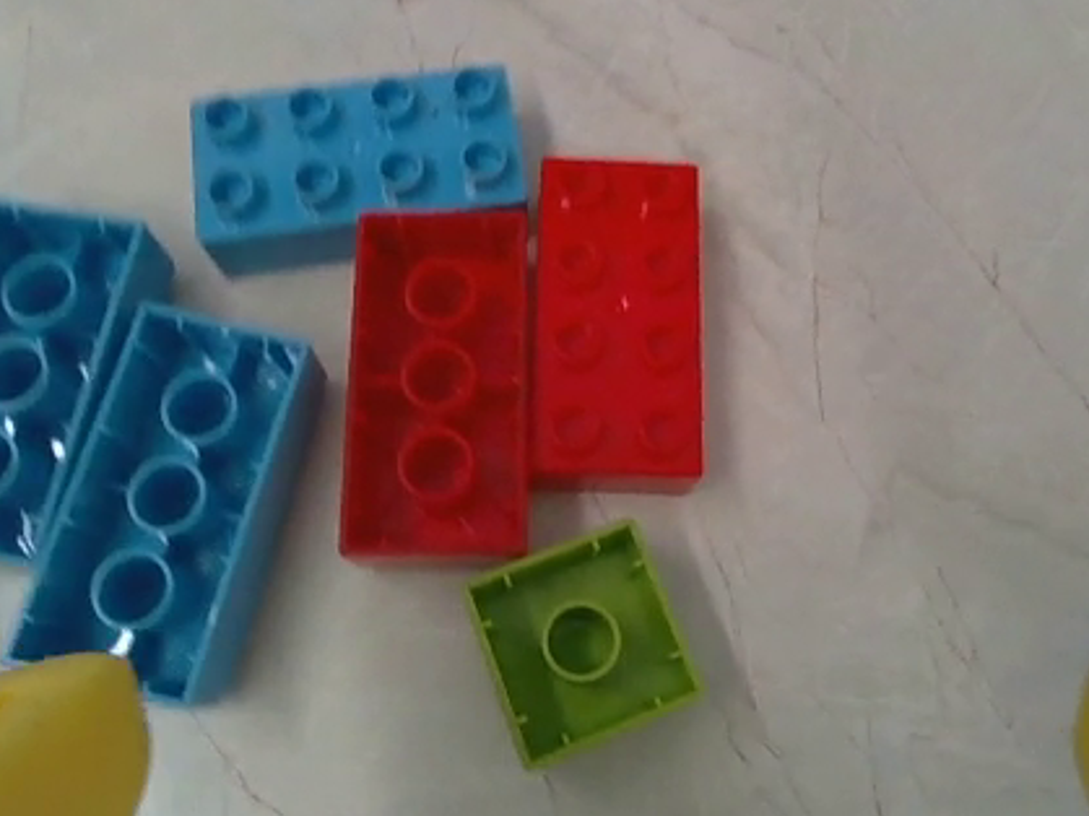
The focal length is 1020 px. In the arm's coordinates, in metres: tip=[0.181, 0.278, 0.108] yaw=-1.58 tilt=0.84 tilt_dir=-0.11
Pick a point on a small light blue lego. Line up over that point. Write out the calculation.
Small light blue lego: at (175, 505)
Going straight down, the gripper lands at: (556, 712)
Offset right in the image ≈ -0.066 m
Offset up in the image ≈ 0.034 m
Image right, in the arm's axes = (cos(yaw), sin(yaw)) = (cos(-1.58), sin(-1.58)) = (-0.009, -1.000)
Image up, in the arm's axes = (-sin(yaw), cos(yaw)) = (1.000, -0.009)
Move = offset right × image right + offset up × image up = -0.066 × (-0.009, -1.000) + 0.034 × (1.000, -0.009) = (0.035, 0.066) m
Target = tip + move = (0.181, 0.278) + (0.035, 0.066) = (0.216, 0.344) m
Length of the move = √(0.035² + 0.066²) = 0.075 m
Lined up already (within 0.02 m)? 0.075 ≥ 0.02, so no
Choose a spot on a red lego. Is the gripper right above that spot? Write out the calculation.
Red lego: at (619, 292)
Going straight down, the gripper lands at: (556, 712)
Offset right in the image ≈ 0.011 m
Offset up in the image ≈ 0.075 m
Image right, in the arm's axes = (cos(yaw), sin(yaw)) = (cos(-1.58), sin(-1.58)) = (-0.009, -1.000)
Image up, in the arm's axes = (-sin(yaw), cos(yaw)) = (1.000, -0.009)
Move = offset right × image right + offset up × image up = 0.011 × (-0.009, -1.000) + 0.075 × (1.000, -0.009) = (0.075, -0.012) m
Target = tip + move = (0.181, 0.278) + (0.075, -0.012) = (0.256, 0.266) m
Length of the move = √(0.075² + (-0.012)²) = 0.076 m
Lined up (within 0.02 m)? 0.076 ≥ 0.02, so no
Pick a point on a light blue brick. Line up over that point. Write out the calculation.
Light blue brick: at (289, 159)
Going straight down, the gripper lands at: (556, 712)
Offset right in the image ≈ -0.053 m
Offset up in the image ≈ 0.102 m
Image right, in the arm's axes = (cos(yaw), sin(yaw)) = (cos(-1.58), sin(-1.58)) = (-0.009, -1.000)
Image up, in the arm's axes = (-sin(yaw), cos(yaw)) = (1.000, -0.009)
Move = offset right × image right + offset up × image up = -0.053 × (-0.009, -1.000) + 0.102 × (1.000, -0.009) = (0.102, 0.052) m
Target = tip + move = (0.181, 0.278) + (0.102, 0.052) = (0.283, 0.330) m
Length of the move = √(0.102² + 0.052²) = 0.114 m
Lined up already (within 0.02 m)? 0.114 ≥ 0.02, so no
